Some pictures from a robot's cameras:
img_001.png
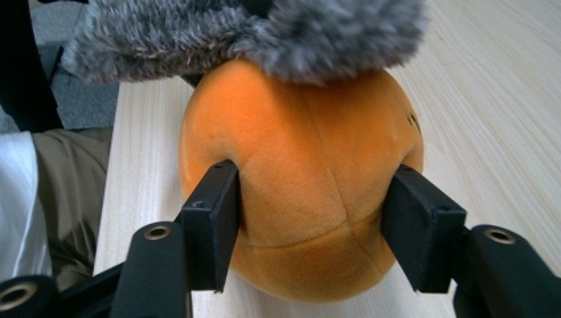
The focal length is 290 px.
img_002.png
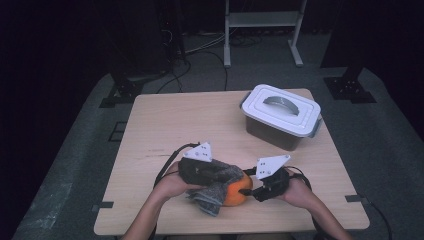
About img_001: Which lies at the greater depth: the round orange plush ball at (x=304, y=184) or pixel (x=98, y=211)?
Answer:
pixel (x=98, y=211)
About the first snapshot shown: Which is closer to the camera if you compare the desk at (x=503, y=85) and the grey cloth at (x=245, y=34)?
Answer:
the grey cloth
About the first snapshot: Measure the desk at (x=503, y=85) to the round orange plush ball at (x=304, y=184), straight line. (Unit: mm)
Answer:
approximately 326 mm
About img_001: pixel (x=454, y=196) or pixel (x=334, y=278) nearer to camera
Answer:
pixel (x=334, y=278)
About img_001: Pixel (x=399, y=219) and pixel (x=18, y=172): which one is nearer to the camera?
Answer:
pixel (x=399, y=219)
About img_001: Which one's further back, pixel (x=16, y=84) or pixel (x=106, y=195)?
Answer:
pixel (x=16, y=84)
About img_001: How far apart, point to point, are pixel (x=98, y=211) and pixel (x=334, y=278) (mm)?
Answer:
approximately 271 mm
